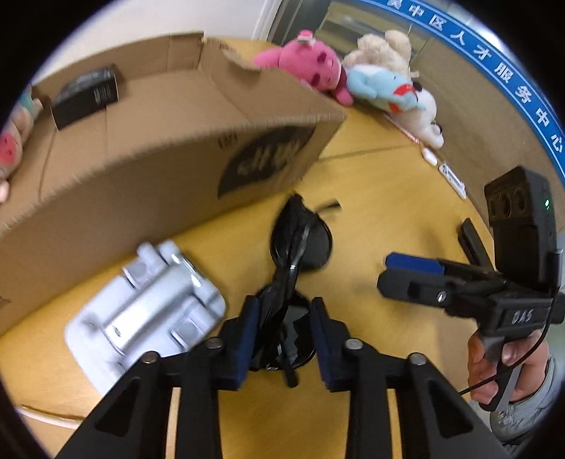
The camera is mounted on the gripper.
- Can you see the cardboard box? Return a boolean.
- true
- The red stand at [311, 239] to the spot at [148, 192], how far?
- I don't see a red stand.
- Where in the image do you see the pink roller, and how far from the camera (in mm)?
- I can't see the pink roller here.
